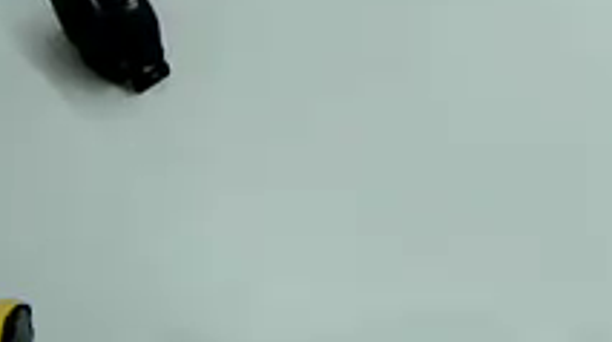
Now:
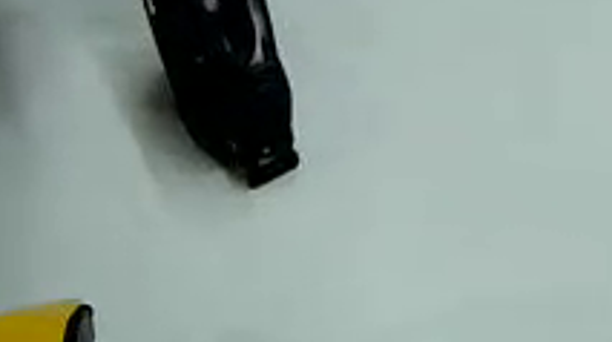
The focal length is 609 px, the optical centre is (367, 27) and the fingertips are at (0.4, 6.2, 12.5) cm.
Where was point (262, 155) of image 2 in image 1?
[144, 69]
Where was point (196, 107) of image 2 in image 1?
[89, 43]
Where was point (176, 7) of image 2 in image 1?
out of view
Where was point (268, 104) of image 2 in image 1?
[143, 32]
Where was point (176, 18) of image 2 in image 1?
out of view
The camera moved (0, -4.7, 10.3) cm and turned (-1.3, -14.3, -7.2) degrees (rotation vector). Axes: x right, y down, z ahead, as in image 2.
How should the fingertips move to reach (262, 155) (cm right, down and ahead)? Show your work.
Match in image 1: (144, 69)
Lens distortion: small
With the camera's turn undone = (144, 69) rotated by (1.3, 14.3, 7.2) degrees = (302, 36)
Parallax in y = 36 - 155 = -119 px
Pixels from centre = 36 - 27 = 9 px
Depth = (focal length × move down - pixels from centre × move ahead) / parallax = (609 × (-4.7) - 9 × 10.3) / (-119) = (-2862.3 - 92.7) / (-119) = -2955 / (-119) = 24.8 cm
Right of the camera ≈ -4.4 cm
Down from the camera ≈ 5.3 cm
Offset = (right, down, depth) - fingertips = (-4.4, 5.3, 24.8) - (0.4, 6.2, 12.5) = (-4.8, -0.9, 12.3) cm
Is that point where the fingertips would close? no
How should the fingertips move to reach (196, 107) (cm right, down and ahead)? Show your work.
Match in image 1: (89, 43)
Lens distortion: large, but it has little effect on this depth
With the camera's turn undone = (89, 43) rotated by (1.3, 14.3, 7.2) degrees = (258, 5)
Parallax in y = 5 - 107 = -102 px
Pixels from centre = 5 - 27 = -22 px
Depth = (focal length × move down - pixels from centre × move ahead) / parallax = (609 × (-4.7) - (-22) × 10.3) / (-102) = (-2862.3 - (-226.6)) / (-102) = -2635.7 / (-102) = 25.8 cm
Right of the camera ≈ -7.5 cm
Down from the camera ≈ 3.5 cm
Offset = (right, down, depth) - fingertips = (-7.5, 3.5, 25.8) - (0.4, 6.2, 12.5) = (-7.9, -2.7, 13.3) cm
Is that point where the fingertips would close? no
